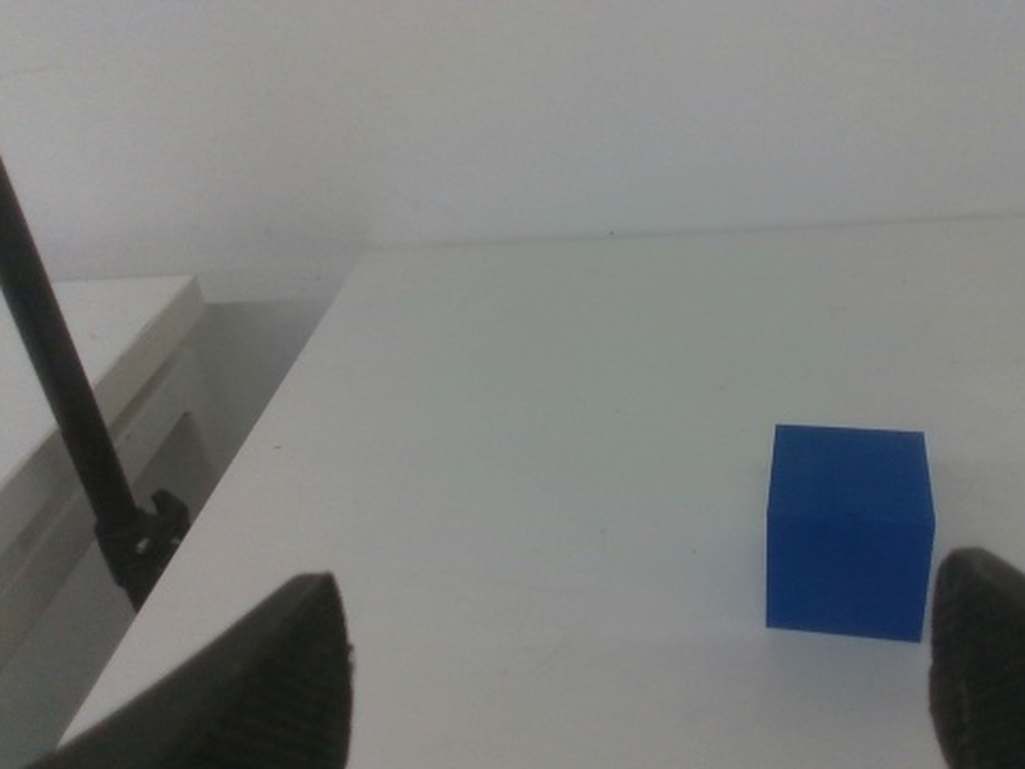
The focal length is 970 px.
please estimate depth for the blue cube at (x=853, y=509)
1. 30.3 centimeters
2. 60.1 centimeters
1
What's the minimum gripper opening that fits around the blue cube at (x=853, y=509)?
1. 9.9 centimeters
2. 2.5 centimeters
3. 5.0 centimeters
3
